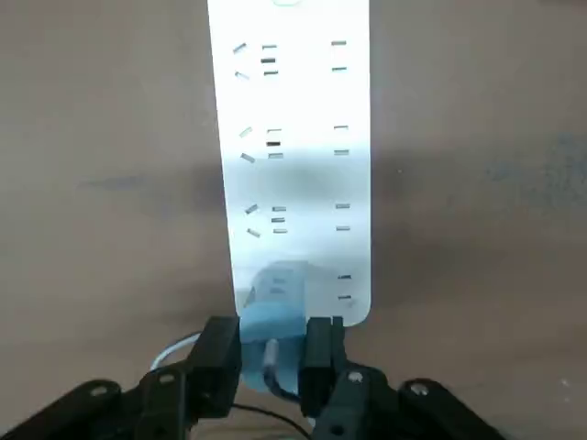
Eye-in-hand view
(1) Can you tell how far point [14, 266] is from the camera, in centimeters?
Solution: Close to 23.1 centimeters.
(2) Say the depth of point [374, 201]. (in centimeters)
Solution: 21.6 centimeters from the camera.
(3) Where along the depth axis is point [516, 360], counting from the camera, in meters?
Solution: Roughly 0.240 meters.
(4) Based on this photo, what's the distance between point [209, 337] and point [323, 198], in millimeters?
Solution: About 107 millimeters.
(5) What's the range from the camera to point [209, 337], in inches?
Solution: 4.8 inches from the camera.
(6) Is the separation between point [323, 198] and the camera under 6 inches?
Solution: no
